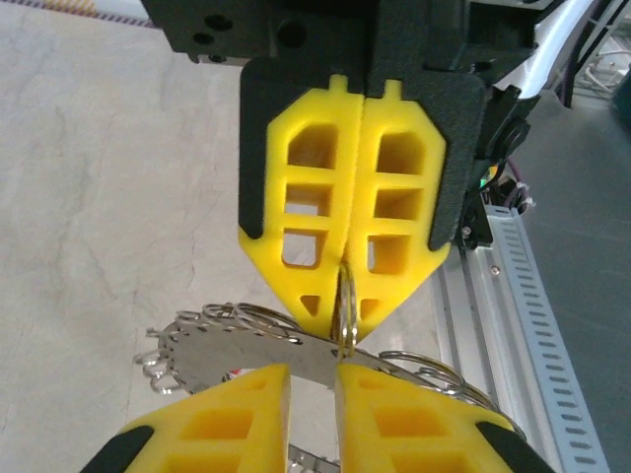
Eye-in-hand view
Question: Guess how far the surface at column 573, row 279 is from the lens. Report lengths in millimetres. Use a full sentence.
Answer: The surface at column 573, row 279 sits 426 mm from the camera.

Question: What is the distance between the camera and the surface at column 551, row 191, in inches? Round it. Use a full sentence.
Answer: Relative to the camera, the surface at column 551, row 191 sits at a depth of 20 in.

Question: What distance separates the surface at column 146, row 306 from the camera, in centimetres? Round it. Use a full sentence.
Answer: The z-distance from the camera to the surface at column 146, row 306 is 34 cm.

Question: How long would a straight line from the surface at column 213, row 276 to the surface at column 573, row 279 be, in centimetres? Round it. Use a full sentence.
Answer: The surface at column 573, row 279 lies at a distance from the surface at column 213, row 276 of about 39 cm.

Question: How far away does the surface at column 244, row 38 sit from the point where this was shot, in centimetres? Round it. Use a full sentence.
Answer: The distance from the camera to the surface at column 244, row 38 is 10 cm.

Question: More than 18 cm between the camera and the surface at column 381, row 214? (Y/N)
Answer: N

